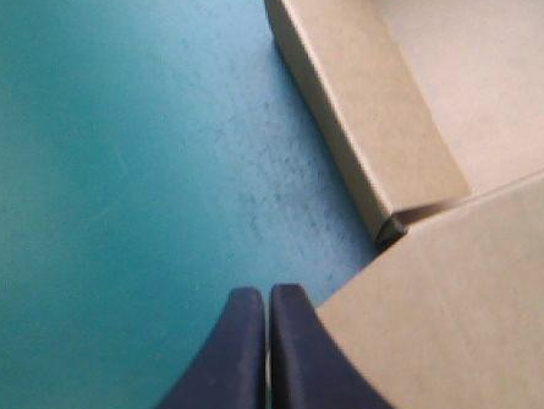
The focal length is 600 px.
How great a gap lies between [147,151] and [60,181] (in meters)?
0.067

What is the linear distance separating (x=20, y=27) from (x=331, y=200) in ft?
0.928

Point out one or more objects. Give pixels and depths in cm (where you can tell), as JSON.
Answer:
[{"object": "flat lid", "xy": [510, 350]}, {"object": "tray floor", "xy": [522, 55], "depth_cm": 41.9}]

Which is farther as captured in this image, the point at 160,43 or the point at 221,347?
the point at 160,43

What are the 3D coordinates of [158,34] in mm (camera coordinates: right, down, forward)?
(-88, -131, 460)

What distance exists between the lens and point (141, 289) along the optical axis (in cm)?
41.4

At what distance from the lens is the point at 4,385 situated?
0.407 metres

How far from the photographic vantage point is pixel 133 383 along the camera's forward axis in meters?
0.400

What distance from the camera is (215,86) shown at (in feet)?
1.462

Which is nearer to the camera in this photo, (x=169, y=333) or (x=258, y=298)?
(x=258, y=298)

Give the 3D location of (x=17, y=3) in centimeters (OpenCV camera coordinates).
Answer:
(-20.4, -16.2, 47.8)

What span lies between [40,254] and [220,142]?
5.84 inches

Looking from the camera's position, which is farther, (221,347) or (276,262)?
(276,262)

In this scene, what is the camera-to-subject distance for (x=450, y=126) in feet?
1.350

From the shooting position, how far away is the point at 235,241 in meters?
0.416

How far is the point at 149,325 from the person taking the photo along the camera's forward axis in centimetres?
40.8

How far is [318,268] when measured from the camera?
407 millimetres

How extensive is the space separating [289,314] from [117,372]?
32.7cm
